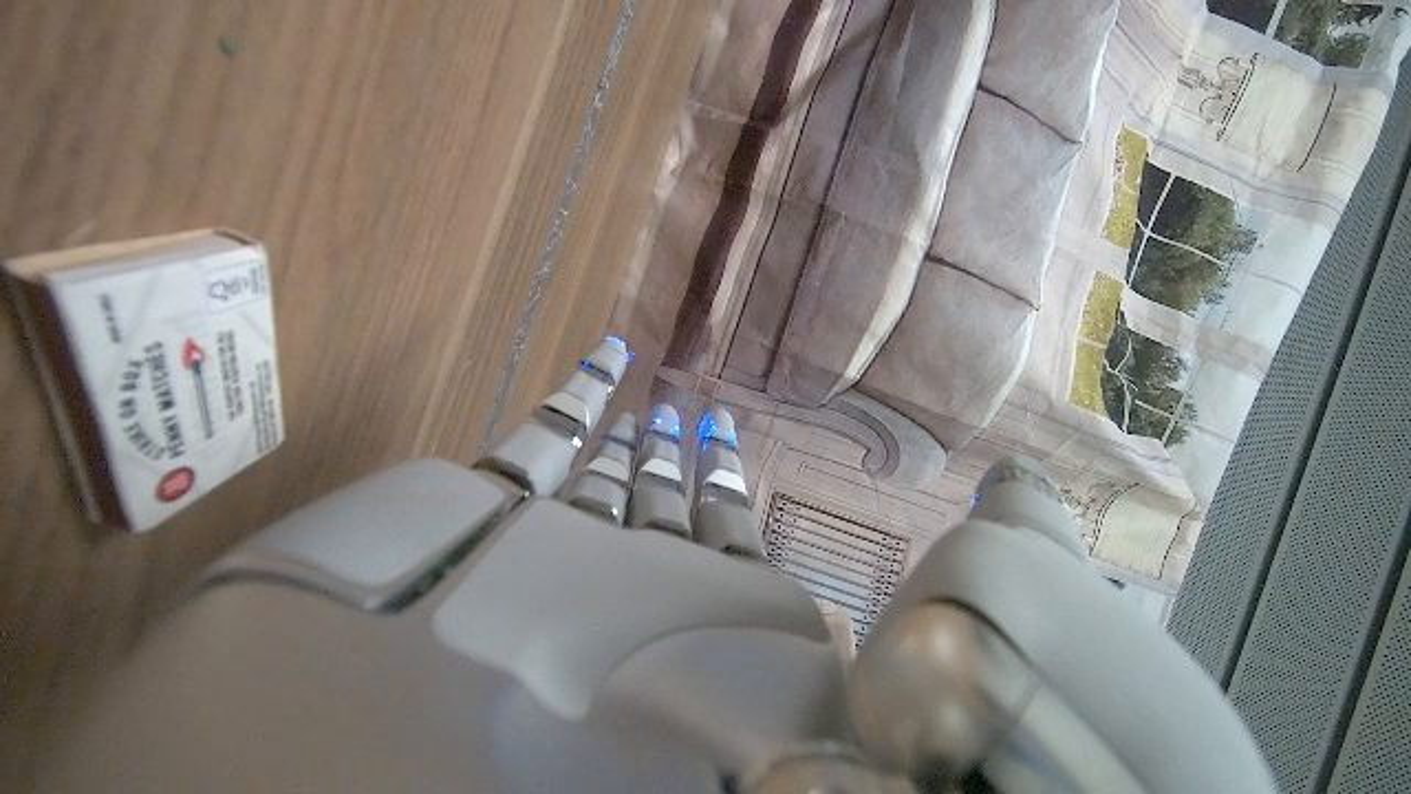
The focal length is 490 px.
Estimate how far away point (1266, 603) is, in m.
1.097
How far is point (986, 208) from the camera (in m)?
0.541
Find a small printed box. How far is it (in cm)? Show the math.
Pixel: (164, 362)
Opposite edges: (132, 242), (172, 514)
Size in pixels = √((172 − 132)² + (514 − 242)²) = 275 px
Actual size ≈ 5.3 cm
Depth = focal length × actual size ÷ size in pixels = 490 × 5.3 ÷ 275 = 9.4 cm
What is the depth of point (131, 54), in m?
0.085
